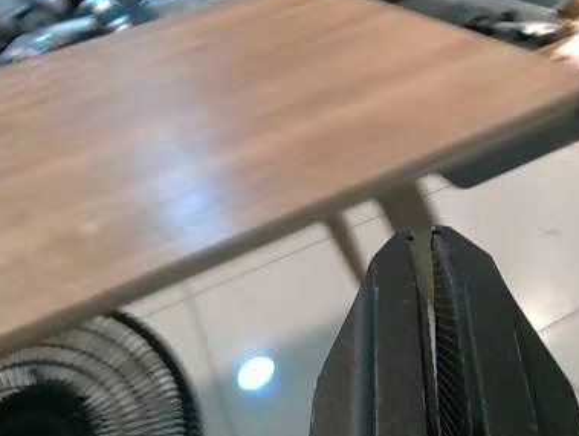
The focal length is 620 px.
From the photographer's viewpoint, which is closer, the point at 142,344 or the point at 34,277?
the point at 34,277

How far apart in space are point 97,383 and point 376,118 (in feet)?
1.181

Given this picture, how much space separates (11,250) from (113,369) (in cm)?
18.6

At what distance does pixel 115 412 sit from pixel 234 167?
285 millimetres

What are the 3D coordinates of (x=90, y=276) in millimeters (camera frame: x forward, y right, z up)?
(431, -130, -37)

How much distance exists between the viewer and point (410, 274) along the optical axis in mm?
89

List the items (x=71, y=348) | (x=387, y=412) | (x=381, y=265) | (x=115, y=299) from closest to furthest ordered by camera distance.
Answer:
(x=387, y=412), (x=381, y=265), (x=115, y=299), (x=71, y=348)

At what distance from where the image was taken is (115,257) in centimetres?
44.2

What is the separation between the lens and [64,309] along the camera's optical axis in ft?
1.347

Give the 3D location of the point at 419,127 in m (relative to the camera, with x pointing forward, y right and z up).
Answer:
(0.486, 0.104, 0.072)

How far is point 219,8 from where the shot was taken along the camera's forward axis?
0.947 metres

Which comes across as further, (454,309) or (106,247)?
(106,247)

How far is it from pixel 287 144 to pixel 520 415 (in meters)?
0.458

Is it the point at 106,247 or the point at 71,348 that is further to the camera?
the point at 71,348

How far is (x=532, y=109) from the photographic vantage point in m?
0.465

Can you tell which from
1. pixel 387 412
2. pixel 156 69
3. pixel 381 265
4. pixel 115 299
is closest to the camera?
pixel 387 412

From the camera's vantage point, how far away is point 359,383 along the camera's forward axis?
7.2cm

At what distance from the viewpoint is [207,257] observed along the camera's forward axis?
0.424 m

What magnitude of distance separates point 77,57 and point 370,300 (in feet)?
2.979

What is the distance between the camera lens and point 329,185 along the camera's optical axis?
1.476ft

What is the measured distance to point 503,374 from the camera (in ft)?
0.231

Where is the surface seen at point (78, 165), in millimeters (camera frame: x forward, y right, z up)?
(576, -186, 48)

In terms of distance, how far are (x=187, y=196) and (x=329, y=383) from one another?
0.420 m
